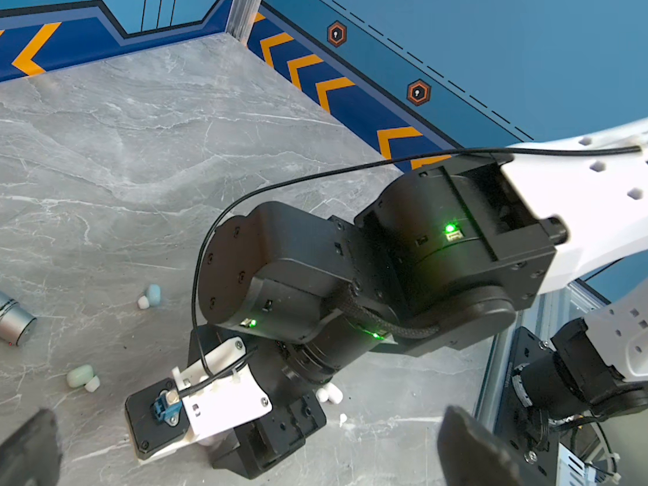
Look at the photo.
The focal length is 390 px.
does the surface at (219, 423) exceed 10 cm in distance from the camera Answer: Yep
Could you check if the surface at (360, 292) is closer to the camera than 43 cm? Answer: Yep
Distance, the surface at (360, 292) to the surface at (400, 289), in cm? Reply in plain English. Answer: Just about 3.4 cm.
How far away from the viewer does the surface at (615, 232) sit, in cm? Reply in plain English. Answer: The camera is 21.3 cm from the surface at (615, 232).
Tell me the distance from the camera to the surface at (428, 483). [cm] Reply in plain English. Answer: Roughly 43.8 cm.
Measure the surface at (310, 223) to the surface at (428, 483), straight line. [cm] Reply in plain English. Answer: 34.0 cm
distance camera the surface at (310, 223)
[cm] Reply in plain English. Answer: The surface at (310, 223) sits about 21.3 cm away.
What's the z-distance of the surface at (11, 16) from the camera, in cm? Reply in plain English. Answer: That's 42.9 cm.
